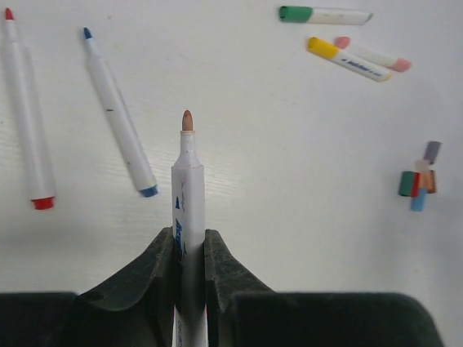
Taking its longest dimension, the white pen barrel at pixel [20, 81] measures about 9.1 cm.
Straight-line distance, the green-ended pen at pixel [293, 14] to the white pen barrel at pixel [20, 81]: 22.8 cm.
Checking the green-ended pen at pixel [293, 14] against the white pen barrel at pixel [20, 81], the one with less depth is the white pen barrel.
